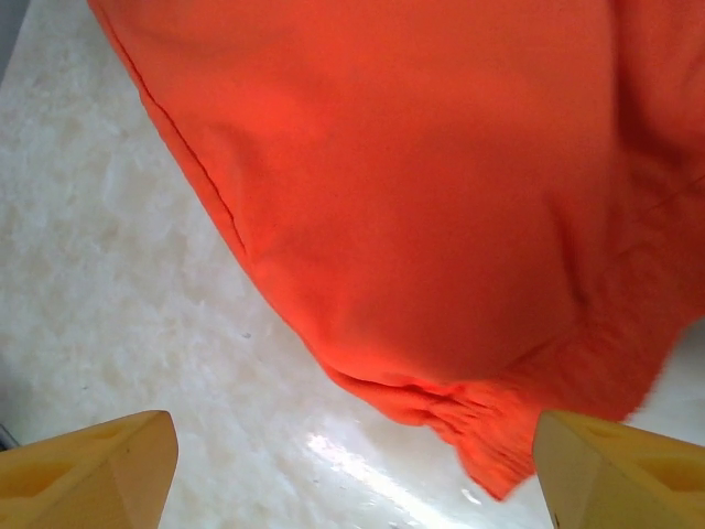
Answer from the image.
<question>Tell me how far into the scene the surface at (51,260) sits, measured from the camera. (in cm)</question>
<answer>37.6 cm.</answer>
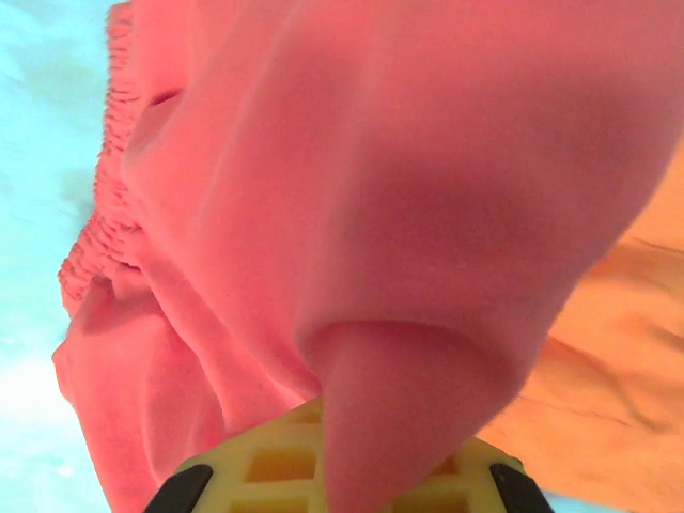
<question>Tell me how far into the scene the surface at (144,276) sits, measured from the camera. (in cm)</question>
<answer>19.2 cm.</answer>
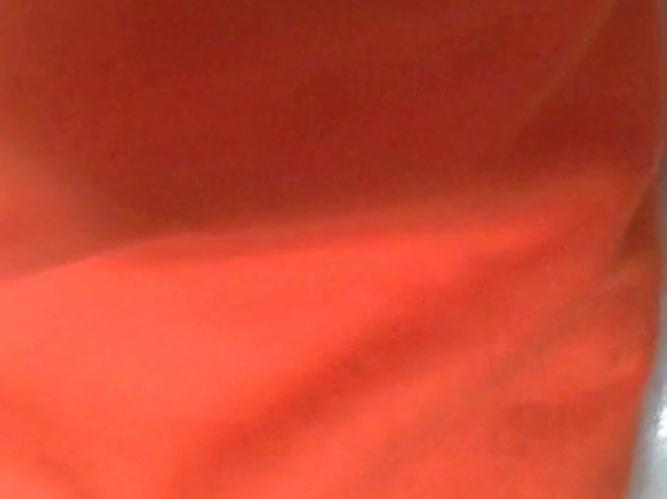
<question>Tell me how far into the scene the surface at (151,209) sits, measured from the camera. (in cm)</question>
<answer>11.8 cm.</answer>
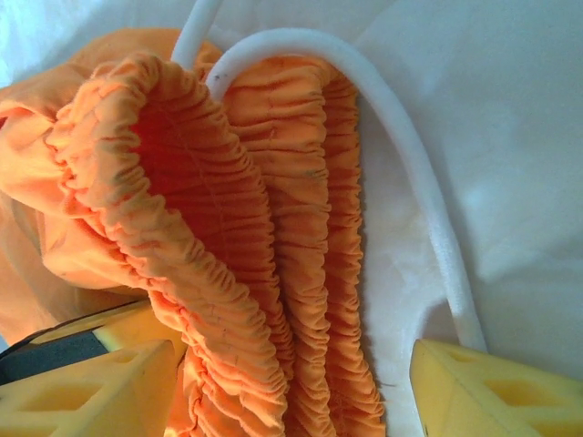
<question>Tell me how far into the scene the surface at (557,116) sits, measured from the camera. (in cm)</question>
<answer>6.5 cm.</answer>
